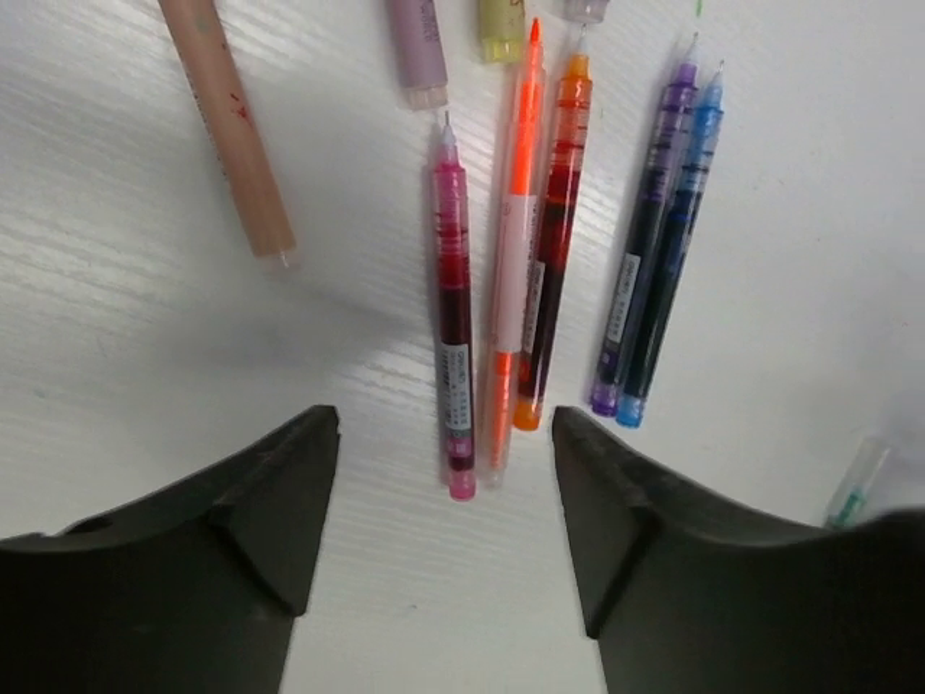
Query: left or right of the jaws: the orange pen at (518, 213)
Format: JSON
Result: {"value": "right"}
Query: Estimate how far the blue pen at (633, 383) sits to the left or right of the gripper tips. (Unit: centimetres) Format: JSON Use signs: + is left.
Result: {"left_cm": -6.5}
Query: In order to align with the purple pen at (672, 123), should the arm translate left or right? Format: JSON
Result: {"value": "right"}
